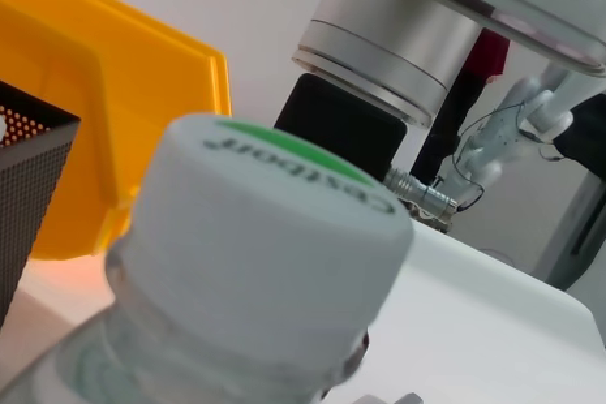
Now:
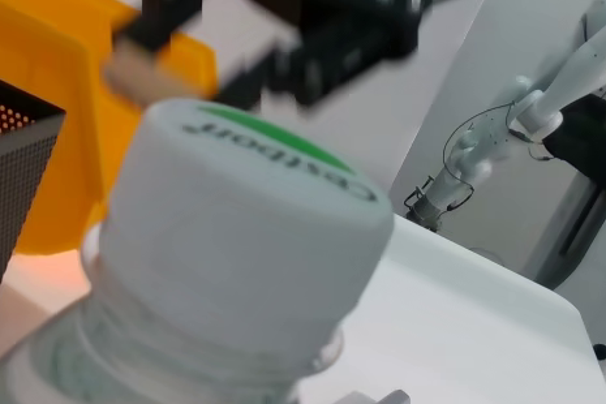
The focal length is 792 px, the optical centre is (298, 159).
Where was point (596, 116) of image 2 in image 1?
out of view
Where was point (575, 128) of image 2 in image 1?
[585, 127]
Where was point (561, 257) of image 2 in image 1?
[572, 257]
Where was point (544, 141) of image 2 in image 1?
[554, 141]
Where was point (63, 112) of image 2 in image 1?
[78, 120]
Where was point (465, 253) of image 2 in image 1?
[477, 255]
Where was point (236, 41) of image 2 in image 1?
[246, 44]
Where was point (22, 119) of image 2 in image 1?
[37, 126]
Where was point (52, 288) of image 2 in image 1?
[68, 294]
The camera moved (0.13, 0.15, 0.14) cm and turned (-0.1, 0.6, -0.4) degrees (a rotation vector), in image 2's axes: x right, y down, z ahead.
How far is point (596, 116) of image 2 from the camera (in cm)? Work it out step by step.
In image 1: out of view, so can't triangulate
Depth ≈ 188.4 cm
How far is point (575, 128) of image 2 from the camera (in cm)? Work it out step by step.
In image 1: (585, 127)
Lens distortion: small
With the camera's turn undone = (585, 127) rotated by (0.1, -0.6, 0.4) degrees = (576, 128)
Shift in x = 576 - 575 = 1 px, too small to triangulate
Depth ≈ 189.5 cm
